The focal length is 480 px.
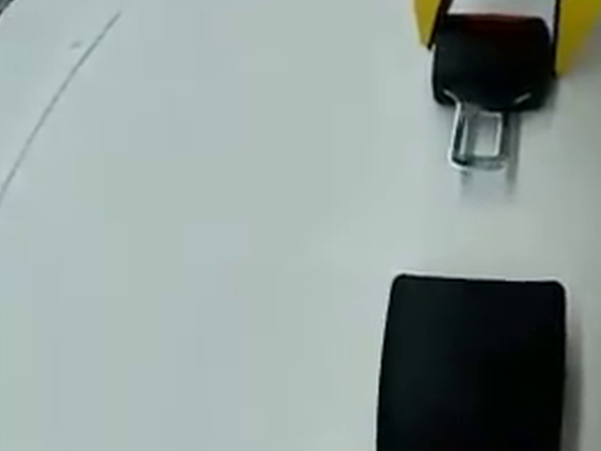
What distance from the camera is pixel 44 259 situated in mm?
256

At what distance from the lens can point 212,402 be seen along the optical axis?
0.174m

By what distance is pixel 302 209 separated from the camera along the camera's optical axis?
0.204 m

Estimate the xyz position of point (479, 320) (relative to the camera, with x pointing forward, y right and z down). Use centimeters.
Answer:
(12.3, 4.8, 2.6)

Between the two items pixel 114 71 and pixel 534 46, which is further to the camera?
pixel 114 71

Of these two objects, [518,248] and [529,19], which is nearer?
[518,248]

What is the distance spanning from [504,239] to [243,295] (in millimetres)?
105

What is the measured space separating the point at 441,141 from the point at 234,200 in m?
0.096

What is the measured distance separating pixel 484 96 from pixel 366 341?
0.112 m

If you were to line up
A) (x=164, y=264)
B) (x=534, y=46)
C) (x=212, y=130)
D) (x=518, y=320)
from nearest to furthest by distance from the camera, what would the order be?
(x=518, y=320) < (x=534, y=46) < (x=164, y=264) < (x=212, y=130)

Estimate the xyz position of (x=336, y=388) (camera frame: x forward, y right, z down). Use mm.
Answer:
(160, 11, 56)

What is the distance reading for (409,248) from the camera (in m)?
0.178

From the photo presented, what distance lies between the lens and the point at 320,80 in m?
0.245

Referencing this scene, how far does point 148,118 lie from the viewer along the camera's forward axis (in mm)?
282

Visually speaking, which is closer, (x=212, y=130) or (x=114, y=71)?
(x=212, y=130)

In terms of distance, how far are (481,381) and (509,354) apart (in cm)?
1.1

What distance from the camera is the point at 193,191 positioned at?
0.234m

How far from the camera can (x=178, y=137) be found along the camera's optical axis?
262 mm

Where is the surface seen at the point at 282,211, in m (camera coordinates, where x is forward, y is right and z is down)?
(0.207, -0.008, -0.006)

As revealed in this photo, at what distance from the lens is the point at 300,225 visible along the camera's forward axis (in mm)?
200

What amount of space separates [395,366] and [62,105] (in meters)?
0.339

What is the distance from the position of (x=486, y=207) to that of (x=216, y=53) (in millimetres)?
204

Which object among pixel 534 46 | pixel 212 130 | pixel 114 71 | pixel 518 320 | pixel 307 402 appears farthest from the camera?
pixel 114 71
